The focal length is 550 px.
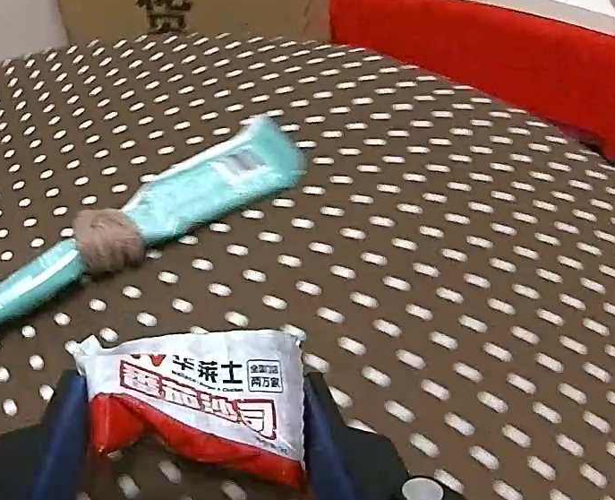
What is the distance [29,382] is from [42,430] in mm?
65

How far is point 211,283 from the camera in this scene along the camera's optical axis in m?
0.167

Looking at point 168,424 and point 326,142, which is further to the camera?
point 326,142

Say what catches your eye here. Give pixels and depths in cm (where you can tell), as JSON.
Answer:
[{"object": "brown polka-dot cloth", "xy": [460, 280], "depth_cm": 17.0}, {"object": "brown hair tie", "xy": [108, 241]}]

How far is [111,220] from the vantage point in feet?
0.518

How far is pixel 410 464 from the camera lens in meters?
0.132

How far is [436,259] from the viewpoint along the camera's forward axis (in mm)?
174

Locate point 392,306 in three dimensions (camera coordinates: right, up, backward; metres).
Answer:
(0.026, -0.016, -0.163)

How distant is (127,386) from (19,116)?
0.574 feet

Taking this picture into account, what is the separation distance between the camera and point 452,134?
215 millimetres

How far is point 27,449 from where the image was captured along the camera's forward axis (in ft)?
0.262

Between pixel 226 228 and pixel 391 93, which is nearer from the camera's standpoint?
pixel 226 228

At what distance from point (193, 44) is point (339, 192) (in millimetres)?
125

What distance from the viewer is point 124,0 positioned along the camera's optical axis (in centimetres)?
85.9

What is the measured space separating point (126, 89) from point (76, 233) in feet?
0.351

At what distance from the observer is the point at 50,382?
0.141m

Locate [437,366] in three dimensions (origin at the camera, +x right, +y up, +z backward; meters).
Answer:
(0.037, -0.032, -0.150)

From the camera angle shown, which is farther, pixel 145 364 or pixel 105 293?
pixel 105 293
